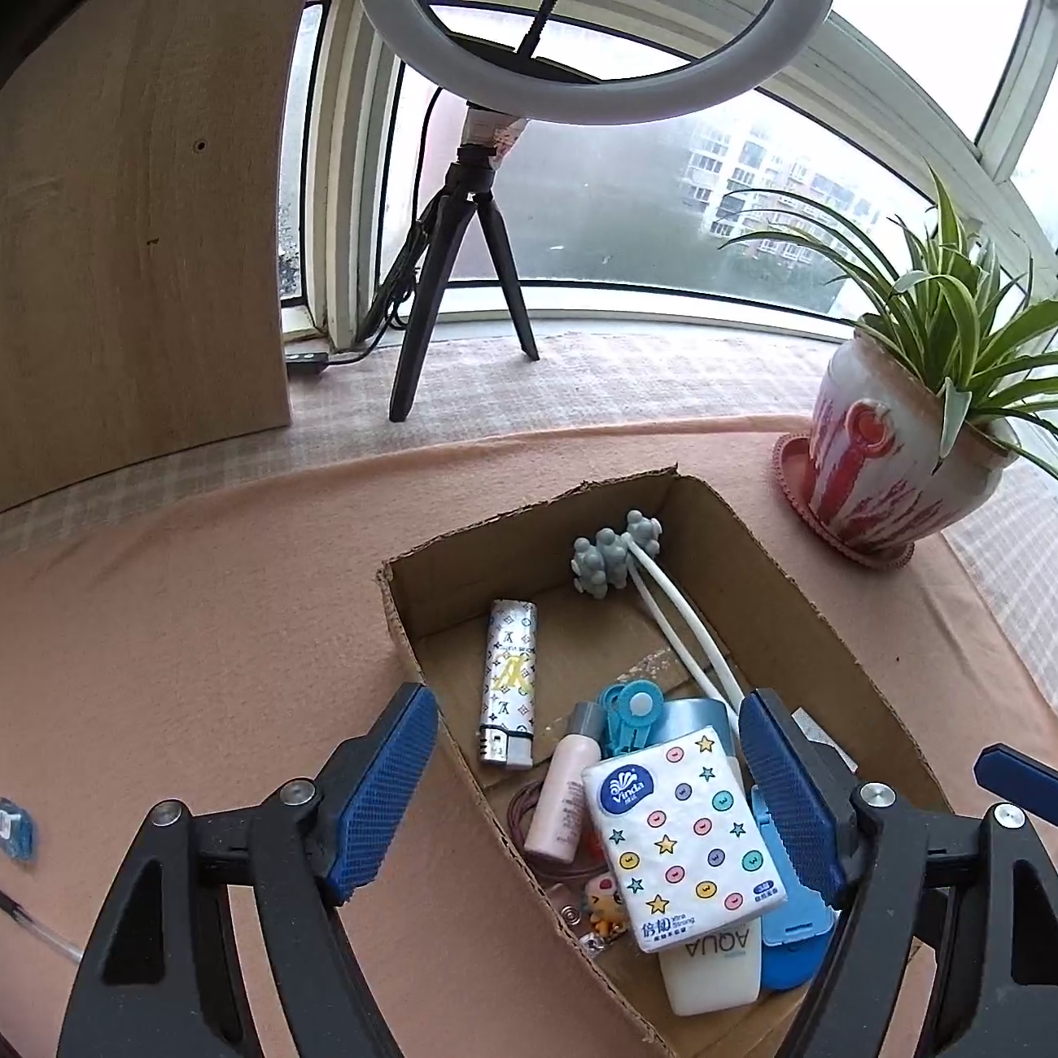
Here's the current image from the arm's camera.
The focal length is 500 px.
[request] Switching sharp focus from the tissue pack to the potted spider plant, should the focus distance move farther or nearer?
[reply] farther
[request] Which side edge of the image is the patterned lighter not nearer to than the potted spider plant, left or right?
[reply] right
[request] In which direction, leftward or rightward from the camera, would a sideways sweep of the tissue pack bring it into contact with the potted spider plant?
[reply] rightward
